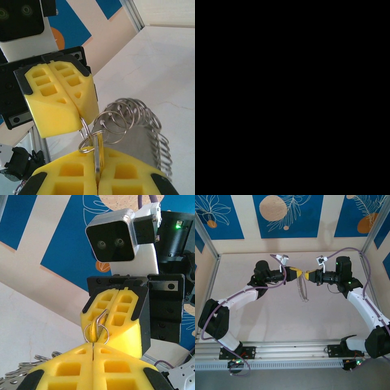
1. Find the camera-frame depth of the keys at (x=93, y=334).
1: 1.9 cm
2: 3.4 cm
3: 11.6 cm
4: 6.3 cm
3
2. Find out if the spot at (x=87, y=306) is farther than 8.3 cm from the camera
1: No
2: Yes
2
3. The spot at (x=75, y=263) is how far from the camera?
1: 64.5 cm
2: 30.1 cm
1
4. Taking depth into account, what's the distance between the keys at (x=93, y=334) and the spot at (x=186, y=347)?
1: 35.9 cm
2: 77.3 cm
2
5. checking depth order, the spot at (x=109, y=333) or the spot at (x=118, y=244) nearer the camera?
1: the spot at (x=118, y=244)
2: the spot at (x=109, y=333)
2
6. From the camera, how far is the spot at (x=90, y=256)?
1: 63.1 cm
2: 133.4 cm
1
